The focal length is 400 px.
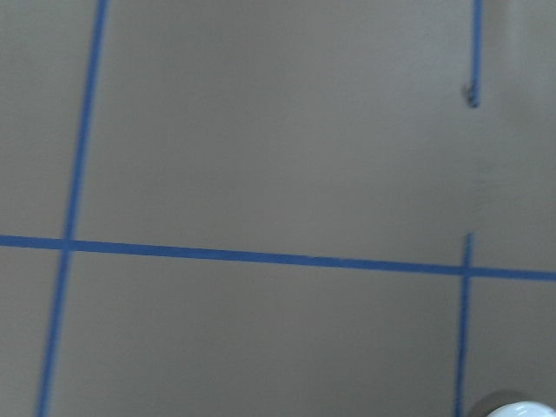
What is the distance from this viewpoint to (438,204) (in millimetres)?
425

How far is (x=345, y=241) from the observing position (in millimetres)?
411

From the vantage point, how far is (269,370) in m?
0.392

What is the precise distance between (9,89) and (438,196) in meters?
0.443

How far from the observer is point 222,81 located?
413mm

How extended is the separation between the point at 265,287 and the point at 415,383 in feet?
0.588

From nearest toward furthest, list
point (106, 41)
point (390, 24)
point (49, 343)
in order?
point (49, 343), point (106, 41), point (390, 24)

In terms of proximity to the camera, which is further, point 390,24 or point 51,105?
point 390,24

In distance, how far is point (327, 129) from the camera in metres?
0.420

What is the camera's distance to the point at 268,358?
39.3 cm

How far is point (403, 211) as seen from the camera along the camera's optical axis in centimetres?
42.1

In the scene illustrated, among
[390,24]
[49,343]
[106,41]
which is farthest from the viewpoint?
[390,24]

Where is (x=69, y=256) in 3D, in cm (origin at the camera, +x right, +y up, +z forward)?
(-19.7, -4.3, 38.1)

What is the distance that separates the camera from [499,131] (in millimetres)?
441

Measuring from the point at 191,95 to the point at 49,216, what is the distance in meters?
0.179

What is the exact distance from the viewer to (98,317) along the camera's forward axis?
1.243 ft

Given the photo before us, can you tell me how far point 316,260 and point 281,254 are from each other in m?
0.036

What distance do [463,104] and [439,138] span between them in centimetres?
4.8

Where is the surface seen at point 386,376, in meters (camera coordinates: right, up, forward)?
(0.107, -0.165, 0.402)

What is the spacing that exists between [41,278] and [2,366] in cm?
8.5

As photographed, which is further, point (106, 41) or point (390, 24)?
point (390, 24)

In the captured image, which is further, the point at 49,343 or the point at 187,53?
the point at 187,53

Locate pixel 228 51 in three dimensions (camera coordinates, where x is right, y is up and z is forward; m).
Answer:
(-0.052, 0.164, 0.416)
